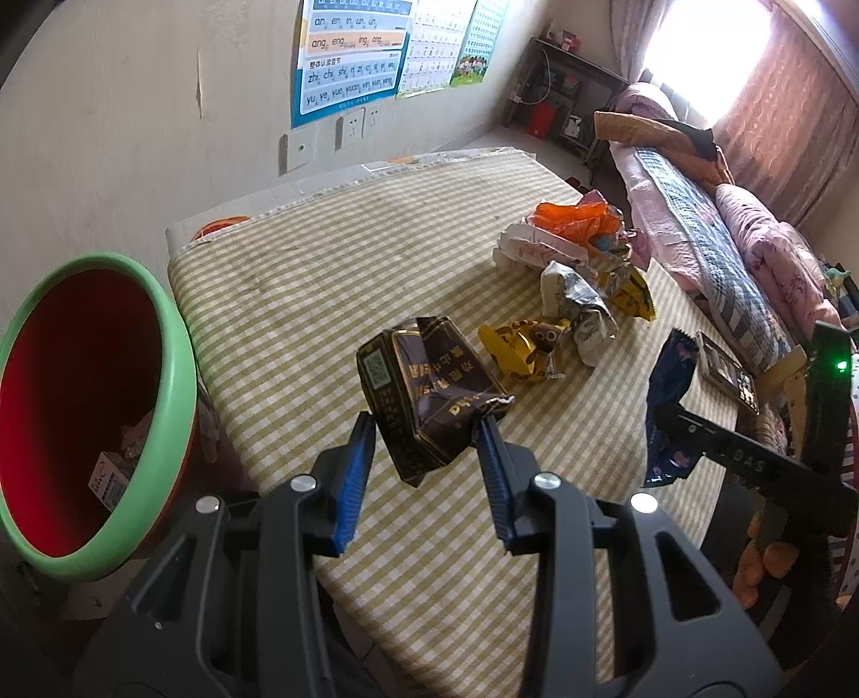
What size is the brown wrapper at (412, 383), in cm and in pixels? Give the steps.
Real span ~ 5.0 cm
Endpoints: (375, 337), (465, 449)
Span in the image = sqrt((465 - 375)**2 + (449 - 337)**2) = 144 px
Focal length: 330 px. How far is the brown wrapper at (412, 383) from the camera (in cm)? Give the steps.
Distance = focal length * real span / span in the image = 330 * 5.0 / 144 = 11.5 cm
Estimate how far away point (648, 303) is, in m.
0.280
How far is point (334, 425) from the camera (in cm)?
18.0
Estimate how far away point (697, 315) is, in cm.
35.9
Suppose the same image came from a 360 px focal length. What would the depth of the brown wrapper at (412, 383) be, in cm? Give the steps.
Distance = focal length * real span / span in the image = 360 * 5.0 / 144 = 12.5 cm
